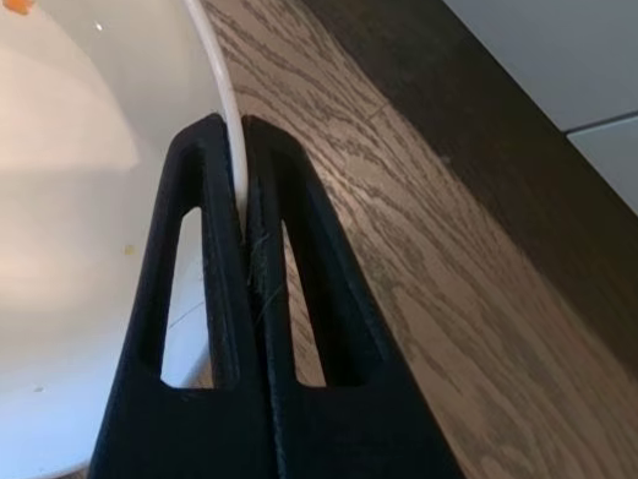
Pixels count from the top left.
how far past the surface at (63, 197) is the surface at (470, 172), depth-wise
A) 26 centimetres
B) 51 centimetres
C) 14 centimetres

B

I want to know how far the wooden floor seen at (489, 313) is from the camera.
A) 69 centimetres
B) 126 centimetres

A

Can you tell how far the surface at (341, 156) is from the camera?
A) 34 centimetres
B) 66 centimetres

B

